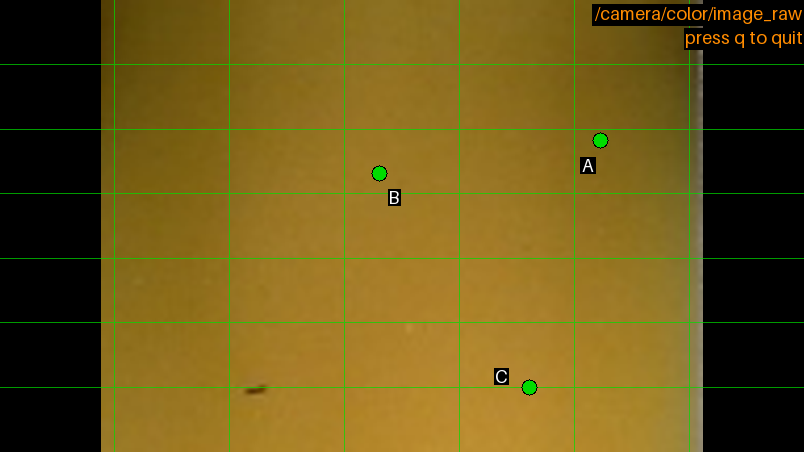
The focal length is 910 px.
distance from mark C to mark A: 2.5 cm
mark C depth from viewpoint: 8.6 cm
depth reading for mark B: 8.9 cm
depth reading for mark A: 8.9 cm
